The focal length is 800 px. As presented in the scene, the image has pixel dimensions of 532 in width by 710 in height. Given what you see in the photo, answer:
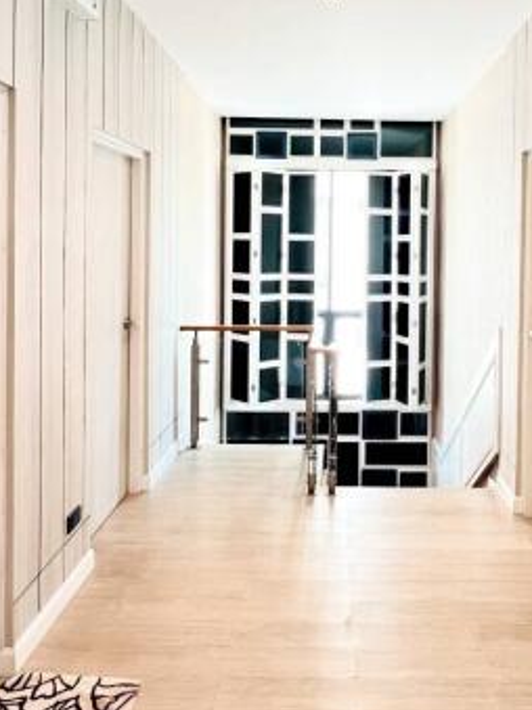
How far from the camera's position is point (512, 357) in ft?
14.7

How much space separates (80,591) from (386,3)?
3002 millimetres

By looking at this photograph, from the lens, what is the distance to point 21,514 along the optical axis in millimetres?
2938

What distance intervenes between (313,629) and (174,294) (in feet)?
9.69

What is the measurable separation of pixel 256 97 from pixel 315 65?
131cm

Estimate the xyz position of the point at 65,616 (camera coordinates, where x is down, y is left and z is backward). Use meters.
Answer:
(0.98, 0.75, -3.33)

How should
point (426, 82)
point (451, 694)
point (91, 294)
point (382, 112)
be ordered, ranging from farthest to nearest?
point (382, 112), point (426, 82), point (91, 294), point (451, 694)

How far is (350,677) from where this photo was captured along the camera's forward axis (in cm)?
283

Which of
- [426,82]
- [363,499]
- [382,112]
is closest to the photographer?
[363,499]

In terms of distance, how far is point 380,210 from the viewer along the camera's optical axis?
7.58m

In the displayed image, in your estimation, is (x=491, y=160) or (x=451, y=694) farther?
(x=491, y=160)

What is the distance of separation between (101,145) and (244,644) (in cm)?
233

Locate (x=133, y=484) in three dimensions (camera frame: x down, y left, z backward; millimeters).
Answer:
(713, 739, -4784)

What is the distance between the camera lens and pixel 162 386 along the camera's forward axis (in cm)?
523

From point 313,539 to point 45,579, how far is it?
136 centimetres

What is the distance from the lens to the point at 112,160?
415cm

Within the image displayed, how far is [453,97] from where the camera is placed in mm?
6152

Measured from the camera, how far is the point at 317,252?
7.69m

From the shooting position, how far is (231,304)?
25.8 feet

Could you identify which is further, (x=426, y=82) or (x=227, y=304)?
(x=227, y=304)

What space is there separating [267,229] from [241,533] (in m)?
4.09

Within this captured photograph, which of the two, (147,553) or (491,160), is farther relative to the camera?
(491,160)

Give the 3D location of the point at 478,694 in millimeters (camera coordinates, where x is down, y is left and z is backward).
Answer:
(1079, -694, -2687)
